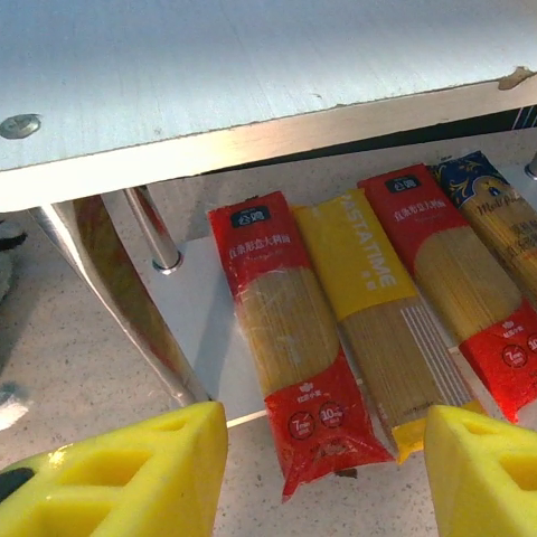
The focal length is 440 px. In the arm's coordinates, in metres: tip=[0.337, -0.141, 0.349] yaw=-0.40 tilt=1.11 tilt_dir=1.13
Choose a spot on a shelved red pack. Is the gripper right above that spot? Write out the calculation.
Shelved red pack: at (322, 431)
Going straight down, the gripper lands: below the image
Offset right in the image ≈ 0.016 m
Offset up in the image ≈ 0.067 m
Image right, in the arm's axes = (cos(yaw), sin(yaw)) = (cos(-0.40), sin(-0.40)) = (0.921, -0.389)
Image up, in the arm's axes = (-sin(yaw), cos(yaw)) = (0.389, 0.921)
Move = offset right × image right + offset up × image up = 0.016 × (0.921, -0.389) + 0.067 × (0.389, 0.921) = (0.041, 0.055) m
New position = tip + move = (0.337, -0.141) + (0.041, 0.055) = (0.378, -0.086) m
Length of the move = √(0.041² + 0.055²) = 0.069 m
Lined up (within 0.02 m)? 0.069 ≥ 0.02, so no
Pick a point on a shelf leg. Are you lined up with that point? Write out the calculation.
Shelf leg: at (78, 226)
Going straight down, the gripper lands: below the image
Offset right in the image ≈ -0.086 m
Offset up in the image ≈ 0.075 m
Image right, in the arm's axes = (cos(yaw), sin(yaw)) = (cos(-0.40), sin(-0.40)) = (0.921, -0.389)
Image up, in the arm's axes = (-sin(yaw), cos(yaw)) = (0.389, 0.921)
Move = offset right × image right + offset up × image up = -0.086 × (0.921, -0.389) + 0.075 × (0.389, 0.921) = (-0.050, 0.103) m
New position = tip + move = (0.337, -0.141) + (-0.050, 0.103) = (0.287, -0.038) m
Length of the move = √((-0.050)² + 0.103²) = 0.114 m
Lined up (within 0.02 m)? 0.114 ≥ 0.02, so no
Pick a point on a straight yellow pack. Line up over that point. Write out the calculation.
Straight yellow pack: at (406, 368)
Going straight down, the gripper lands: below the image
Offset right in the image ≈ 0.087 m
Offset up in the image ≈ 0.123 m
Image right, in the arm's axes = (cos(yaw), sin(yaw)) = (cos(-0.40), sin(-0.40)) = (0.921, -0.389)
Image up, in the arm's axes = (-sin(yaw), cos(yaw)) = (0.389, 0.921)
Move = offset right × image right + offset up × image up = 0.087 × (0.921, -0.389) + 0.123 × (0.389, 0.921) = (0.128, 0.079) m
New position = tip + move = (0.337, -0.141) + (0.128, 0.079) = (0.465, -0.062) m
Length of the move = √(0.128² + 0.079²) = 0.150 m
Already lined up (within 0.02 m)? 0.150 ≥ 0.02, so no
